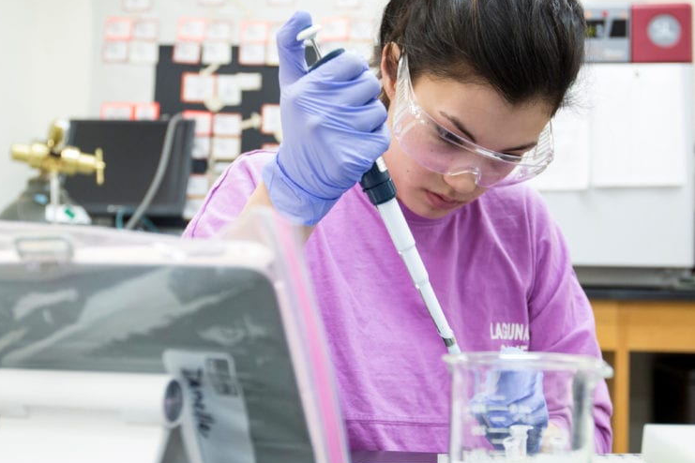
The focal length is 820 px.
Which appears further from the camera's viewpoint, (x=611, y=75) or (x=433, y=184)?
(x=611, y=75)

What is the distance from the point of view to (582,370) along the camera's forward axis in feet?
1.72

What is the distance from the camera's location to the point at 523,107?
1036mm

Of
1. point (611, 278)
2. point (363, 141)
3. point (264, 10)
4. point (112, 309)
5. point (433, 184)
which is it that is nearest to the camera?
point (112, 309)

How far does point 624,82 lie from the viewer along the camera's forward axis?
2.15 m

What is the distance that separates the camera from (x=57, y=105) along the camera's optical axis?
269 centimetres

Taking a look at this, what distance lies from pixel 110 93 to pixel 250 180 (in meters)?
1.67

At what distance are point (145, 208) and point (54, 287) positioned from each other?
199 cm

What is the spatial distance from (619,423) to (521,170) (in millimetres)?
1153

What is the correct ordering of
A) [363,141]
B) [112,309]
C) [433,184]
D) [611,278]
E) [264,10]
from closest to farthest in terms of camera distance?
[112,309] → [363,141] → [433,184] → [611,278] → [264,10]

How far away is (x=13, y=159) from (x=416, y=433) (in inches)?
66.7

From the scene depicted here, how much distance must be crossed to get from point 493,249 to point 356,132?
1.26ft

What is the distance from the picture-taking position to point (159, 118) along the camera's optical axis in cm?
260

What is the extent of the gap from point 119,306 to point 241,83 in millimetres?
2211

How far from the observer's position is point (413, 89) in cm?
108

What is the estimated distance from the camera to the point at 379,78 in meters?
1.21

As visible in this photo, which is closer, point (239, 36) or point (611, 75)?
point (611, 75)

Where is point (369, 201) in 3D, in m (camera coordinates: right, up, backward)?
(0.03, 0.04, -1.21)

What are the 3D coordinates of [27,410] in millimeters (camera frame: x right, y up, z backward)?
(-209, -117, -539)

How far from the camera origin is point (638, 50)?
2152 mm

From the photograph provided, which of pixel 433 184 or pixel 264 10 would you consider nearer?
pixel 433 184

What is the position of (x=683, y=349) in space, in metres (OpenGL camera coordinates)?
(0.83, -0.29, -2.00)

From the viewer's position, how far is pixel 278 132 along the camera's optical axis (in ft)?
8.61
